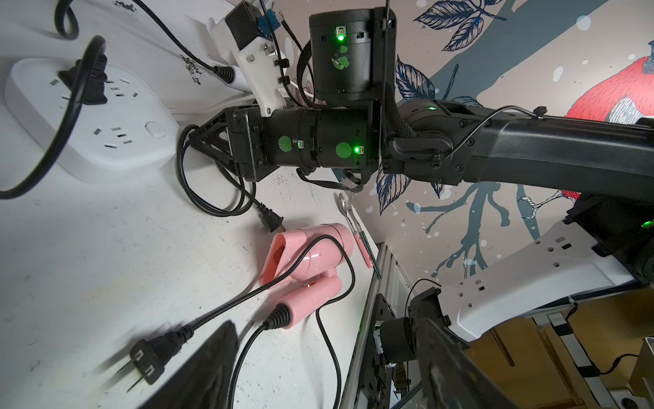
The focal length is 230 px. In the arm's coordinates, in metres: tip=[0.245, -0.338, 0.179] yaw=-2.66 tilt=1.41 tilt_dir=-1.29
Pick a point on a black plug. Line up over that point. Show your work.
Black plug: pixel (151, 354)
Going straight down, the gripper lands at: (147, 393)
Offset right in the image ≈ -0.015 m
Offset up in the image ≈ 0.016 m
Image right, in the arm's axes = (cos(yaw), sin(yaw)) = (cos(-2.66), sin(-2.66)) = (-0.886, -0.463)
Image up, in the arm's axes = (-sin(yaw), cos(yaw)) = (0.463, -0.886)
Move = offset right * image right + offset up * image up = -0.015 * (-0.886, -0.463) + 0.016 * (0.463, -0.886) = (0.021, -0.007) m
Goal = tip + move = (0.245, -0.338) + (0.021, -0.007) = (0.266, -0.345) m
Distance to move = sqrt(0.021^2 + (-0.007)^2) = 0.022 m
Lined up before moving (within 0.02 m)? 0.022 >= 0.02, so no
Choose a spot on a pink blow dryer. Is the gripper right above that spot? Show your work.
Pink blow dryer: pixel (316, 267)
Going straight down, the gripper lands at: (147, 393)
Offset right in the image ≈ 0.120 m
Offset up in the image ≈ 0.136 m
Image right, in the arm's axes = (cos(yaw), sin(yaw)) = (cos(-2.66), sin(-2.66)) = (-0.886, -0.463)
Image up, in the arm's axes = (-sin(yaw), cos(yaw)) = (0.463, -0.886)
Move = offset right * image right + offset up * image up = 0.120 * (-0.886, -0.463) + 0.136 * (0.463, -0.886) = (-0.043, -0.176) m
Goal = tip + move = (0.245, -0.338) + (-0.043, -0.176) = (0.202, -0.514) m
Distance to move = sqrt((-0.043)^2 + (-0.176)^2) = 0.181 m
Lined up (within 0.02 m)? 0.181 >= 0.02, so no
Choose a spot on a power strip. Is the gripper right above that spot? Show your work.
Power strip: pixel (121, 142)
Going straight down, the gripper lands at: (147, 393)
Offset right in the image ≈ -0.116 m
Offset up in the image ≈ 0.139 m
Image right, in the arm's axes = (cos(yaw), sin(yaw)) = (cos(-2.66), sin(-2.66)) = (-0.886, -0.463)
Image up, in the arm's axes = (-sin(yaw), cos(yaw)) = (0.463, -0.886)
Move = offset right * image right + offset up * image up = -0.116 * (-0.886, -0.463) + 0.139 * (0.463, -0.886) = (0.167, -0.069) m
Goal = tip + move = (0.245, -0.338) + (0.167, -0.069) = (0.412, -0.407) m
Distance to move = sqrt(0.167^2 + (-0.069)^2) = 0.181 m
Lined up (within 0.02 m)? 0.181 >= 0.02, so no
